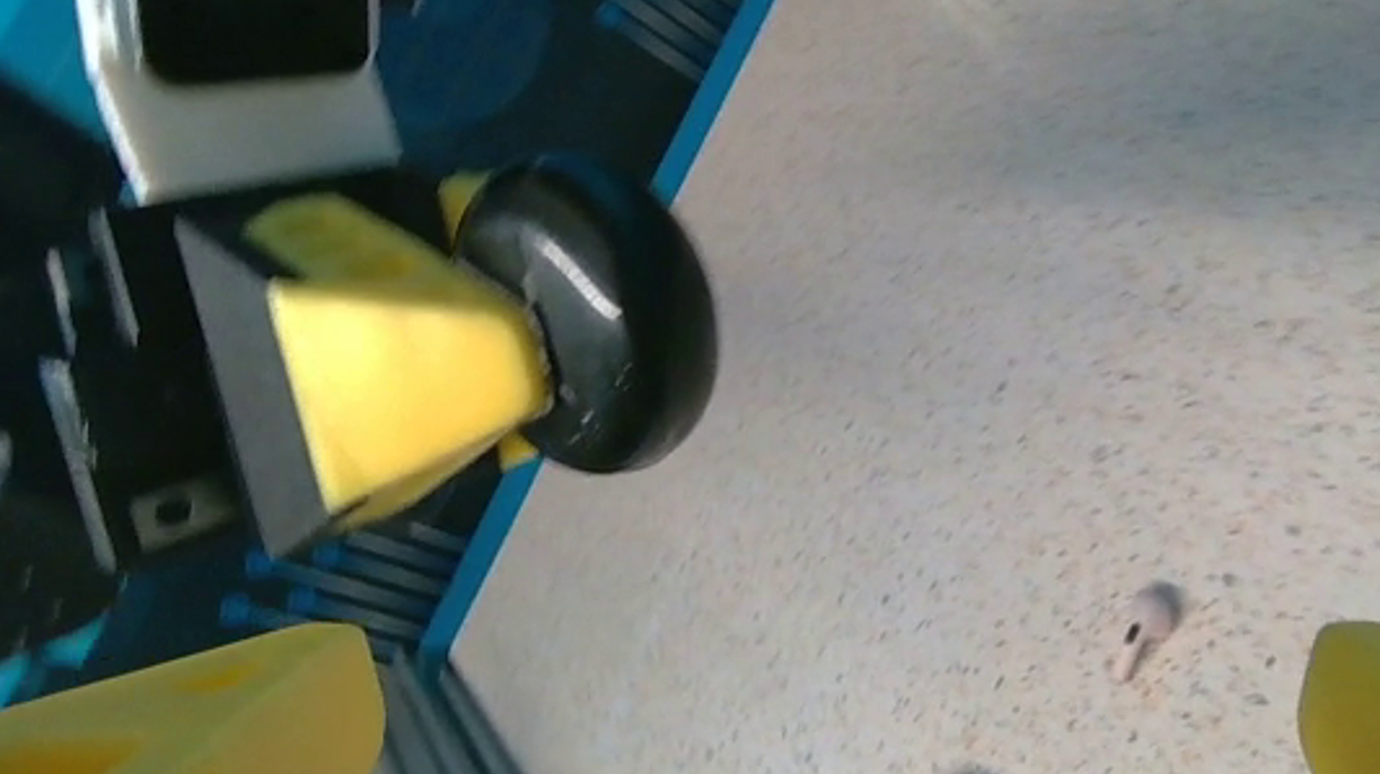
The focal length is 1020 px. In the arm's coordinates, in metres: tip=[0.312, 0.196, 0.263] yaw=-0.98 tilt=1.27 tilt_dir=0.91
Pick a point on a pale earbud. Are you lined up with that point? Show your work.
Pale earbud: at (1156, 612)
Spot straight below the gripper: below the picture
Offset right in the picture ~ -0.091 m
Offset up in the picture ~ 0.098 m
Picture right, in the arm's axes = (cos(yaw), sin(yaw)) = (cos(-0.98), sin(-0.98)) = (0.557, -0.830)
Picture up, in the arm's axes = (-sin(yaw), cos(yaw)) = (0.830, 0.557)
Move = offset right * picture right + offset up * picture up = -0.091 * (0.557, -0.830) + 0.098 * (0.830, 0.557) = (0.031, 0.130) m
Goal = tip + move = (0.312, 0.196) + (0.031, 0.130) = (0.343, 0.326) m
Distance to move = sqrt(0.031**2 + 0.130**2) = 0.134 m
Lined up (within 0.02 m)? 0.134 >= 0.02, so no
